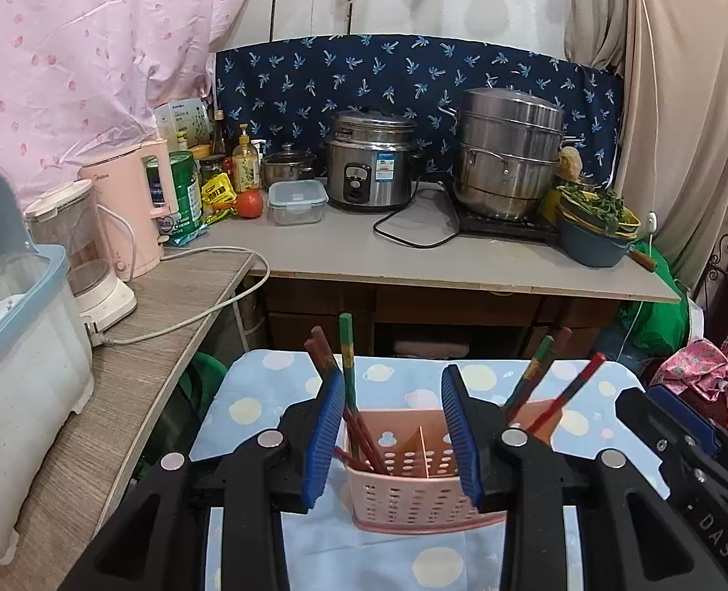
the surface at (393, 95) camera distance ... 95.0 centimetres
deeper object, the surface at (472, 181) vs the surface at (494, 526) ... The surface at (472, 181)
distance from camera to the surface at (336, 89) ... 95.8 centimetres
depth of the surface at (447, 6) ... 82.6 centimetres
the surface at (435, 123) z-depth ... 100.2 centimetres
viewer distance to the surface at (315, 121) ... 104.2 centimetres
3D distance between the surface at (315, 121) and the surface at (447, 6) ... 64.6 centimetres
